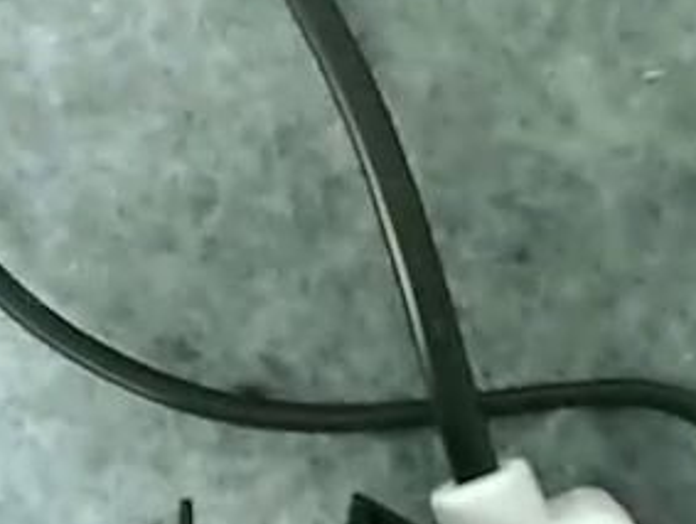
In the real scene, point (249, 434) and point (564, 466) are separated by 36 millimetres, point to point.
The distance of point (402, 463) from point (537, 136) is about 40 millimetres.
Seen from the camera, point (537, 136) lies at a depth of 127 millimetres.
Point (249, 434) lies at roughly 130 millimetres from the camera.
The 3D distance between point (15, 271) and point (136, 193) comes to 18 millimetres.
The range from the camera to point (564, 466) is 126 millimetres.
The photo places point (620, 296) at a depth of 126 millimetres.
